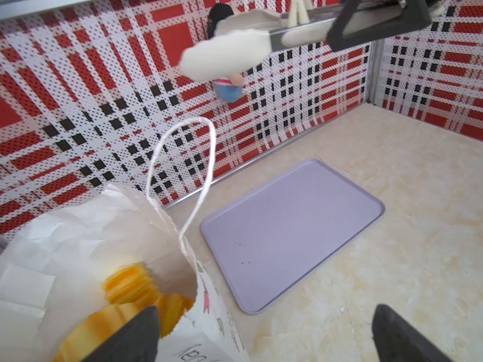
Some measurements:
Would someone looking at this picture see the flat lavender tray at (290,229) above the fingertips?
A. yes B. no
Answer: A
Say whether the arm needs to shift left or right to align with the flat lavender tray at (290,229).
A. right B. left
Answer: A
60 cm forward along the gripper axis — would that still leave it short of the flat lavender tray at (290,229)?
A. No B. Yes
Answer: A
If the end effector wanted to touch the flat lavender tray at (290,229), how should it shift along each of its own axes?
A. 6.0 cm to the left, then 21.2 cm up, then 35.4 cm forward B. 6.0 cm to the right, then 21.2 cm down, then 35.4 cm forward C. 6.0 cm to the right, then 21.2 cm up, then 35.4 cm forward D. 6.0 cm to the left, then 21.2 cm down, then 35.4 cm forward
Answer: B
